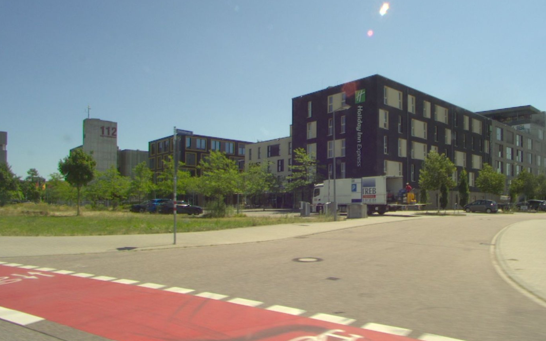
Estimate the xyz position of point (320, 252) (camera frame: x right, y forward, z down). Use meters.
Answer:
(1.34, 10.75, 2.23)

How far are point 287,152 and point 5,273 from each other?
220 feet

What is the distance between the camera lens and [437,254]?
11.0m

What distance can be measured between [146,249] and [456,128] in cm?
5921

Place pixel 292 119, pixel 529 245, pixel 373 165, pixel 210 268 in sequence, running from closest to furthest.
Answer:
pixel 210 268 → pixel 529 245 → pixel 373 165 → pixel 292 119

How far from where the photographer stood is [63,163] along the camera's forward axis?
35.6m

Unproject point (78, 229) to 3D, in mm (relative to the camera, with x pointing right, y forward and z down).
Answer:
(-9223, 19328, 2727)

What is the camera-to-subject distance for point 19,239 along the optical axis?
14.5 meters

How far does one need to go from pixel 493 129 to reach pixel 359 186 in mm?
53776

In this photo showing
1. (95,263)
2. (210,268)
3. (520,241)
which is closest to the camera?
(210,268)

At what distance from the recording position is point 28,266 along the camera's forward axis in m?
9.19

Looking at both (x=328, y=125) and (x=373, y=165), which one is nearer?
(x=373, y=165)

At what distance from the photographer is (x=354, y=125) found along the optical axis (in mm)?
49898

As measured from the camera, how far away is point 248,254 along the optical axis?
10.6m

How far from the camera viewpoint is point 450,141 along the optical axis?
5897 centimetres

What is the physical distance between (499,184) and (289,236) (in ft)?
118

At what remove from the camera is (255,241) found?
47.7ft

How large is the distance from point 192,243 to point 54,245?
4.22 meters

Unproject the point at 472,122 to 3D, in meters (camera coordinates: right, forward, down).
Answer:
(34.47, 64.85, -7.97)

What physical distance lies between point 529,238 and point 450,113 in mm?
48532

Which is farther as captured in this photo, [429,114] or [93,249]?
[429,114]

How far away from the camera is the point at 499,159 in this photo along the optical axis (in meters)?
71.2

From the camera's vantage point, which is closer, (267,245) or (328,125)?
(267,245)
